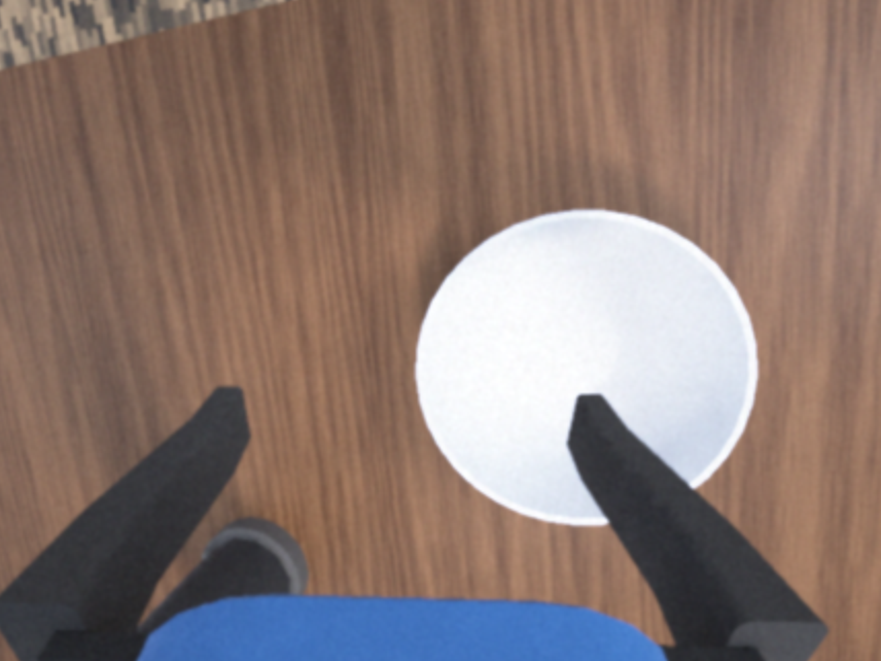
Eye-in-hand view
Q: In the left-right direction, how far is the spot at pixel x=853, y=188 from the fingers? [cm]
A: right: 25.4 cm
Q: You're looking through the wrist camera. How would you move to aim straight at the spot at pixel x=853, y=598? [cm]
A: right: 29.1 cm, down: 20.6 cm
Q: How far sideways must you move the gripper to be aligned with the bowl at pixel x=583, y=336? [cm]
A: right: 11.4 cm
